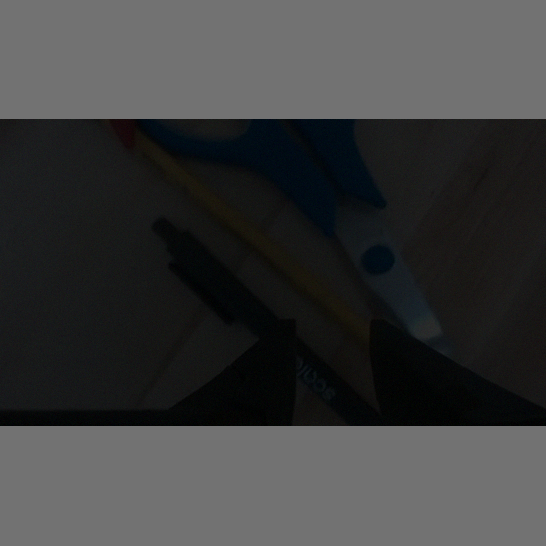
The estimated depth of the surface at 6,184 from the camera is 13.5 cm.
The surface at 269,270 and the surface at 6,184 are 9.6 cm apart.
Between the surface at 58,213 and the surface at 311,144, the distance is 9.2 cm.
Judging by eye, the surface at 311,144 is 13.0 cm from the camera.
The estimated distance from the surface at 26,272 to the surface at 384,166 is 13.1 cm.
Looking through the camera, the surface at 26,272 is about 13.2 cm away.
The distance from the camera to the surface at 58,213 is 13.4 cm.
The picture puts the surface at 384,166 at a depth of 13.5 cm.
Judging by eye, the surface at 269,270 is 13.1 cm from the camera.
